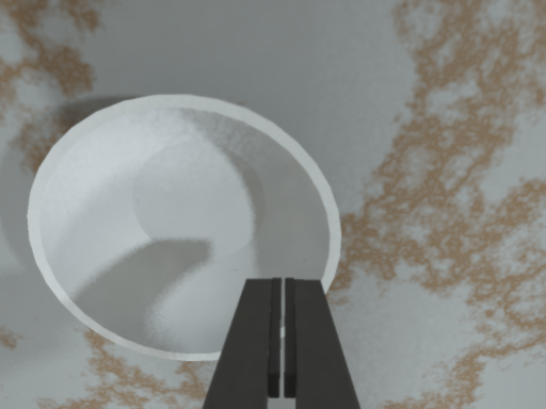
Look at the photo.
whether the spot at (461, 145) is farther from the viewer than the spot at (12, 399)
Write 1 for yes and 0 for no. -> 0
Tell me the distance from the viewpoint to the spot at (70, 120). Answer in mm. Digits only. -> 136
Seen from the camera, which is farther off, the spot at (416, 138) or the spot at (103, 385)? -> spot at (103, 385)
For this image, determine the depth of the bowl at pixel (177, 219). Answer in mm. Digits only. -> 148
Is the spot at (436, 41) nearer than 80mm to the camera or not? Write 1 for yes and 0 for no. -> 0
